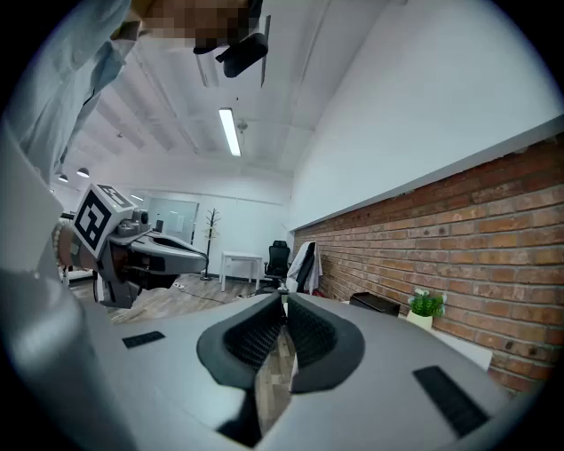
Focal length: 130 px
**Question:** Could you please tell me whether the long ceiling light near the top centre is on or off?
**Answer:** It is on.

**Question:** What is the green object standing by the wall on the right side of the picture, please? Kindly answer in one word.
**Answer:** Plant

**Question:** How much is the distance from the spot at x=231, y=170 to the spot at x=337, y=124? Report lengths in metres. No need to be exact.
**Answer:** 3.1 m

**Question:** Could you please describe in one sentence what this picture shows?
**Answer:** A wide-angle view from a gripper shows its dark ridged fingers in the foreground of a bright room with white walls, a brick wall on the right, some furniture and a second device bearing a black-and-white marker cube on the left.

